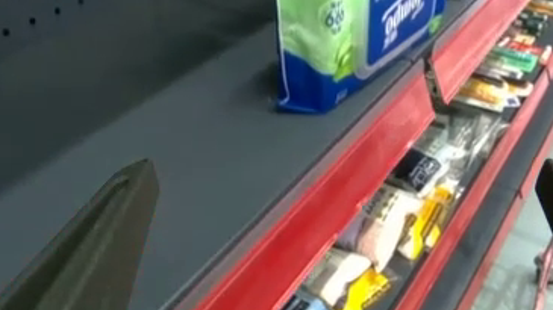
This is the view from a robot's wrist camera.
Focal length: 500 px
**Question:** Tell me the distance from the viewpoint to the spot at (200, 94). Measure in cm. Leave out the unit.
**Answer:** 36.6

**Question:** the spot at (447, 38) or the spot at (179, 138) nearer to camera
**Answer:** spot at (179, 138)

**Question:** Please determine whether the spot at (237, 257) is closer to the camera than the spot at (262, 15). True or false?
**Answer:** True

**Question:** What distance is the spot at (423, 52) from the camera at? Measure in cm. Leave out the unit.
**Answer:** 39.5

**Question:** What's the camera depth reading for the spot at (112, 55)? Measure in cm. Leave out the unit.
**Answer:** 43.1

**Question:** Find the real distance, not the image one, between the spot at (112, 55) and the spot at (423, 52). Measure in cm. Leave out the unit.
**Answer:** 25.5

